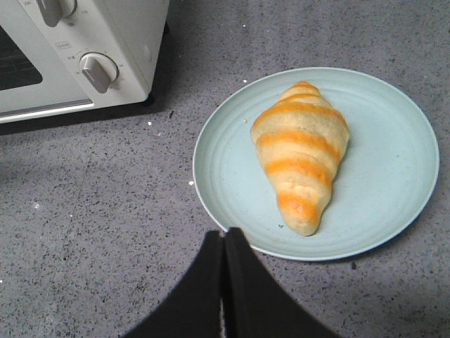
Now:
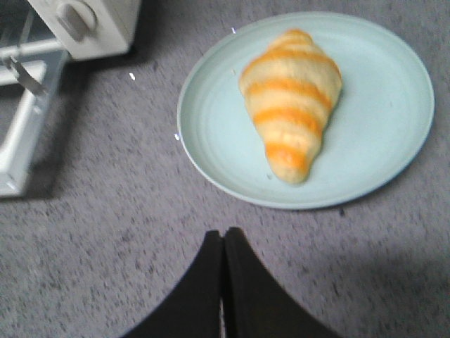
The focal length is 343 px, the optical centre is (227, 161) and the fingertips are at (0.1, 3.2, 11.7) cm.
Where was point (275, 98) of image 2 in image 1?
[285, 149]
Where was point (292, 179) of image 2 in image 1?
[304, 230]
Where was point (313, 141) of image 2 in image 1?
[323, 192]
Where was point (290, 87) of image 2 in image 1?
[300, 139]
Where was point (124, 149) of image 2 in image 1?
[141, 195]
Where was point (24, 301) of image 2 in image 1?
out of view
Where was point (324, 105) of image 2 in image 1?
[333, 156]
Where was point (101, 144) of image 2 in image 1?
[119, 189]
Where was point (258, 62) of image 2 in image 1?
[269, 113]
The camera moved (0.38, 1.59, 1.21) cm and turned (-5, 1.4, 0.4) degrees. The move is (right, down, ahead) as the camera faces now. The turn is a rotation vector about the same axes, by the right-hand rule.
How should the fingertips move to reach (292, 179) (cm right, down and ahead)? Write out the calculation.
Match in image 1: (304, 230)
Lens distortion: small
With the camera's turn undone = (304, 230) rotated by (5, -1.4, -0.4) degrees = (295, 199)
Parallax in y = 199 − 179 = 20 px
Pixels from centre = 199 − 161 = 38 px
Depth = (focal length × move down − pixels from centre × move ahead) ÷ parallax = (343 × 1.59 − 38 × 1.21) ÷ 20 = (545.37 − 45.98) ÷ 20 = 499.39 ÷ 20 = 25.0 cm
Right of the camera = (x − centre x) × depth ÷ focal length = (292 − 227) × 25.0 ÷ 343 = 4.7 cm
Down from the camera = (y − centre y) × depth ÷ focal length = (179 − 161) × 25.0 ÷ 343 = 1.3 cm
Offset = (right, down, depth) − fingertips = (4.7, 1.3, 25.0) − (0.1, 3.2, 11.7) = (4.6, -1.9, 13.3) cm
Is that point where the fingertips would close? no
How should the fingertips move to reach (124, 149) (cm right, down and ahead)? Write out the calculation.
Match in image 1: (141, 195)
Lens distortion: small
With the camera's turn undone = (141, 195) rotated by (5, -1.4, -0.4) degrees = (133, 166)
Parallax in y = 166 − 149 = 17 px
Pixels from centre = 166 − 161 = 5 px
Depth = (focal length × move down − pixels from centre × move ahead) ÷ parallax = (343 × 1.59 − 5 × 1.21) ÷ 17 = (545.37 − 6.05) ÷ 17 = 539.32 ÷ 17 = 31.7 cm
Right of the camera = (x − centre x) × depth ÷ focal length = (124 − 227) × 31.7 ÷ 343 = -9.5 cm
Down from the camera = (y − centre y) × depth ÷ focal length = (149 − 161) × 31.7 ÷ 343 = -1.1 cm
Offset = (right, down, depth) − fingertips = (-9.5, -1.1, 31.7) − (0.1, 3.2, 11.7) = (-9.6, -4.3, 20.0) cm
Is that point where the fingertips would close? no
